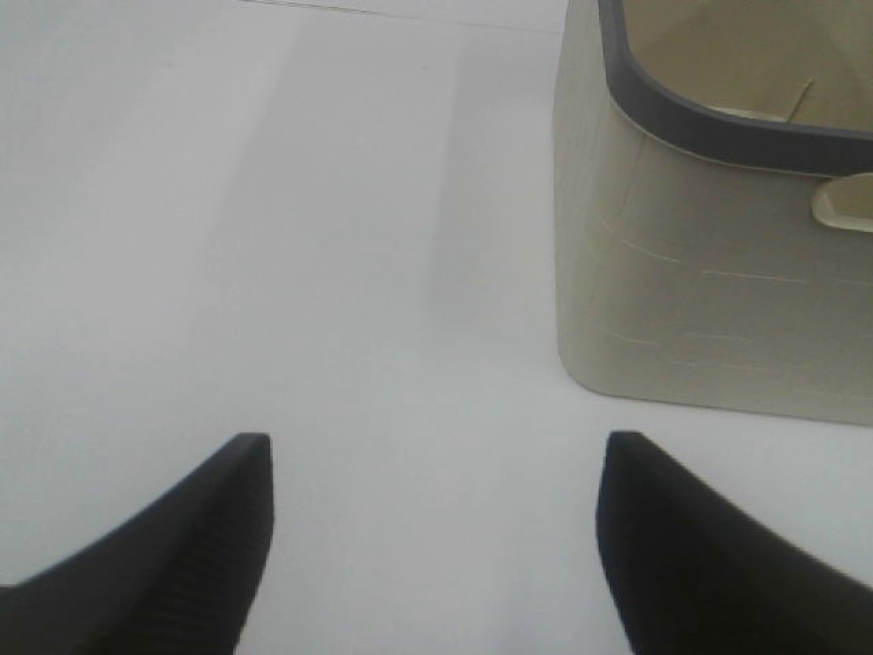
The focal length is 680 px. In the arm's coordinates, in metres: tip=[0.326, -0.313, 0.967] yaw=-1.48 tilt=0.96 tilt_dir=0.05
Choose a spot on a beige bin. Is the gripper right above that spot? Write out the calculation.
Beige bin: pixel (682, 300)
Spot straight below the gripper: below the image
Gap right in the image ≈ 0.136 m
Gap up in the image ≈ 0.148 m
Image right, in the arm's axes = (cos(yaw), sin(yaw)) = (cos(-1.48), sin(-1.48)) = (0.091, -0.996)
Image up, in the arm's axes = (-sin(yaw), cos(yaw)) = (0.996, 0.091)
Move = gap right × image right + gap up × image up = 0.136 × (0.091, -0.996) + 0.148 × (0.996, 0.091) = (0.160, -0.122) m
New position = tip + move = (0.326, -0.313) + (0.160, -0.122) = (0.486, -0.435) m
Distance to move = √(0.160² + (-0.122)²) = 0.201 m
Lined up (within 0.02 m)? 0.201 ≥ 0.02, so no
